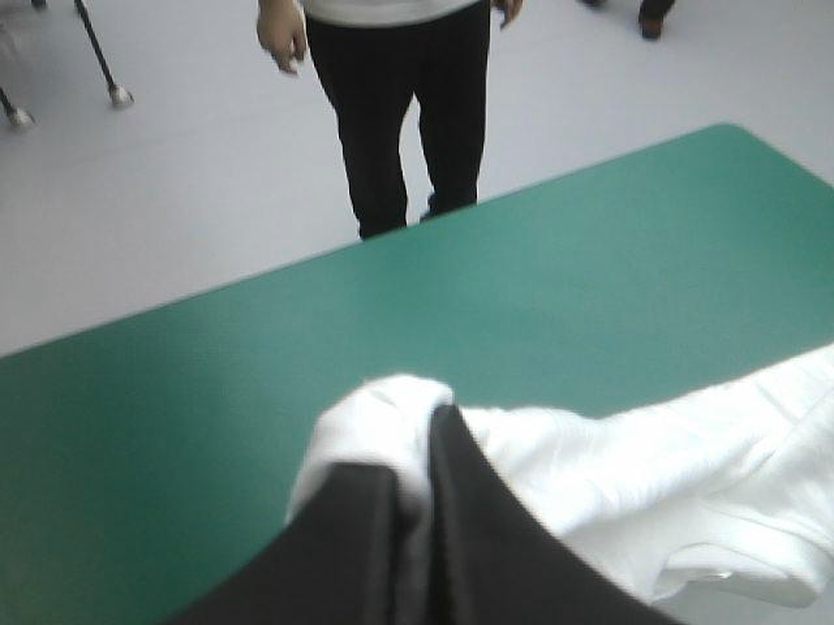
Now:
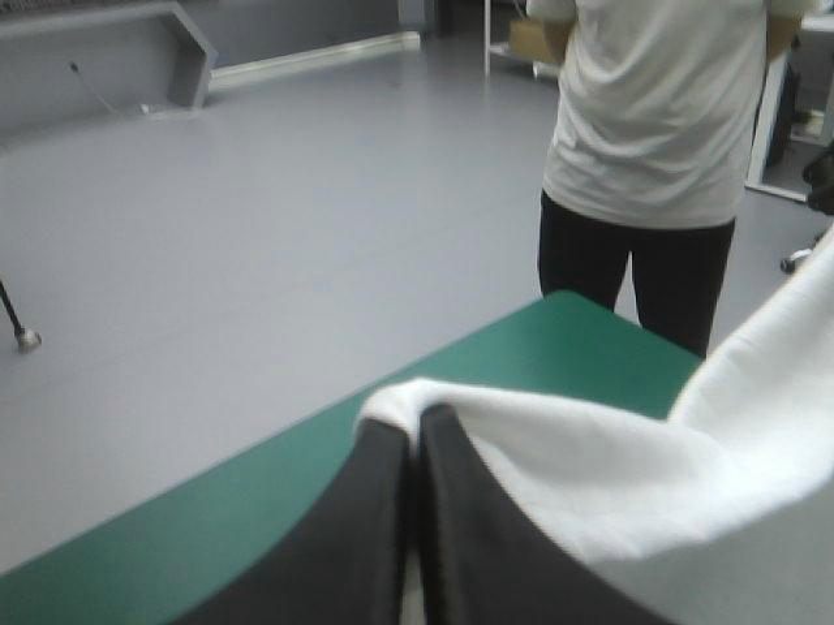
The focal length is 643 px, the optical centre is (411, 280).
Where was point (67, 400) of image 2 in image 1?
[158, 161]
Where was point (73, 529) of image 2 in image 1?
[164, 286]
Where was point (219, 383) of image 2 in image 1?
[306, 168]
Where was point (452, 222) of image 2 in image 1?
[574, 21]
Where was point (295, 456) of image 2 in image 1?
[402, 266]
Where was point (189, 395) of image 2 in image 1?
[276, 175]
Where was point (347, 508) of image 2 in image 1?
on the gripper
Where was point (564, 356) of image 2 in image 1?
[723, 200]
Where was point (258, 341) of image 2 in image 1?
hidden
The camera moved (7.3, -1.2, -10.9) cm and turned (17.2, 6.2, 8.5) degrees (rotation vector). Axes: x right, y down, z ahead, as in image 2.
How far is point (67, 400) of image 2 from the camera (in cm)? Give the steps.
Match in image 1: (158, 161)
Lens distortion: small
Without the rotation = (158, 161) rotated by (-17.2, -6.2, -8.5) degrees = (73, 400)
Shift in x = 73 - 67 = 6 px, too small to triangulate
Depth by eye: about 235.6 cm
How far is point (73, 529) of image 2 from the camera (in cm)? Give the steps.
Match in image 1: (164, 286)
Lens distortion: small
Without the rotation = (164, 286) rotated by (-17.2, -6.2, -8.5) degrees = (81, 538)
Shift in y = 538 - 529 = 9 px, too small to triangulate
Depth by eye: about 182.7 cm
